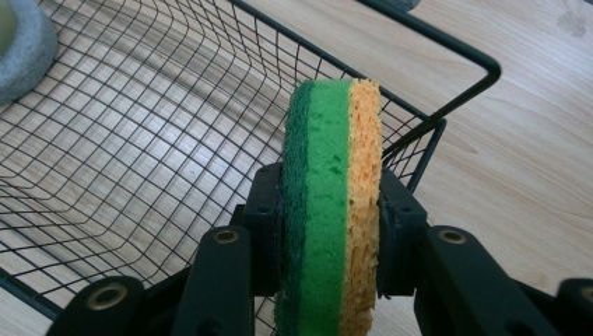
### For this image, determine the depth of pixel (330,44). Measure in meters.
~0.231 meters

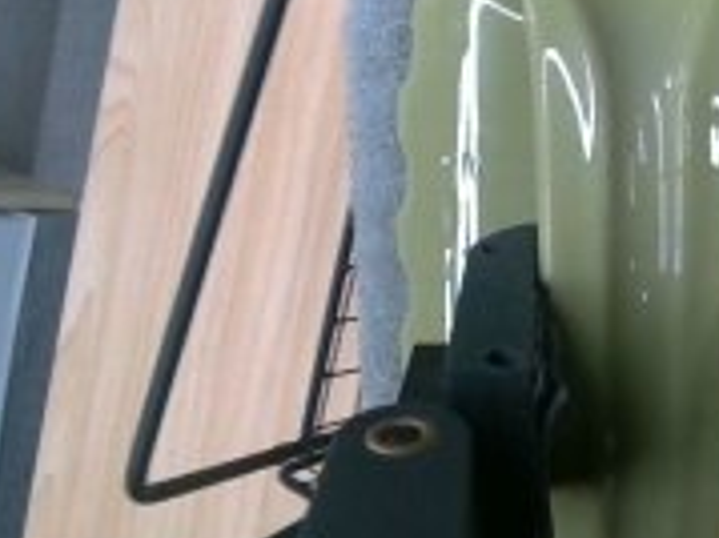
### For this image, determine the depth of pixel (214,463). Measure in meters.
~0.356 meters

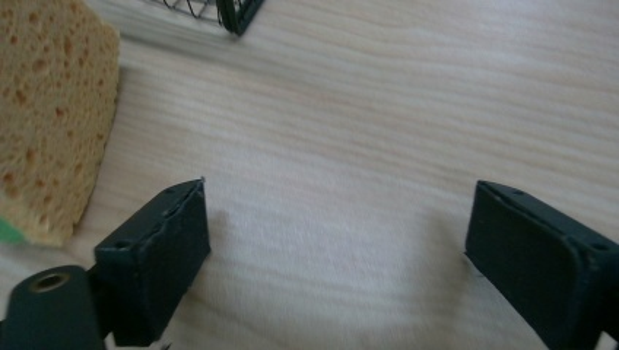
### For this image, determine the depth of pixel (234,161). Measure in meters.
~0.117 meters

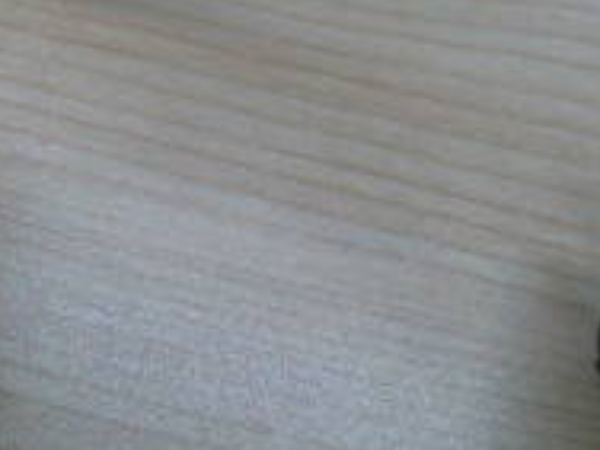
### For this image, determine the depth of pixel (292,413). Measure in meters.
~0.098 meters

